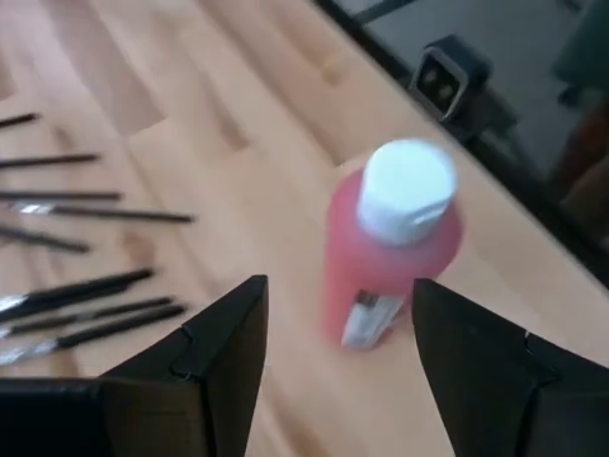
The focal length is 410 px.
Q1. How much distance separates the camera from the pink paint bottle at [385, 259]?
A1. Around 14 cm.

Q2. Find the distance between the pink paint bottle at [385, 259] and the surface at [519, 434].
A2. Around 8 cm.

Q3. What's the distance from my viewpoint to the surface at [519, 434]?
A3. Around 6 cm.

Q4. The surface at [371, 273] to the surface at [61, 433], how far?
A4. Around 12 cm.

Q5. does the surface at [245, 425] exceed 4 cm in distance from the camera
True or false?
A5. True.

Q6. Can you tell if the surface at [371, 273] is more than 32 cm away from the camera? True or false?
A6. False.

